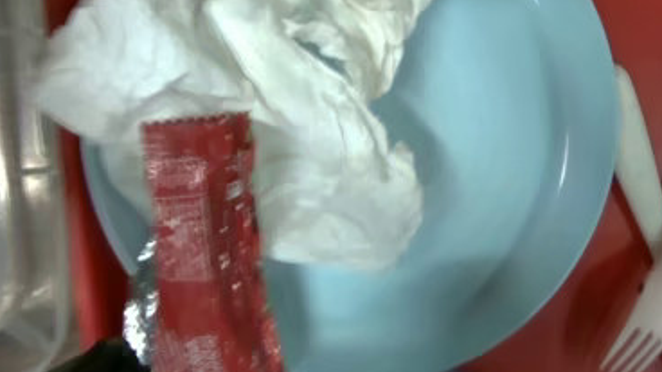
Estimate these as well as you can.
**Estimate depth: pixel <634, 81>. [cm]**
22.5

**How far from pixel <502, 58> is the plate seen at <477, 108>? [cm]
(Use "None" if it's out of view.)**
2.2

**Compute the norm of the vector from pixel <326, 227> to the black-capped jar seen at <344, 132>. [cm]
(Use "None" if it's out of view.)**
None

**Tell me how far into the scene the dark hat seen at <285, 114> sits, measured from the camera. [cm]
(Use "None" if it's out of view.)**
None

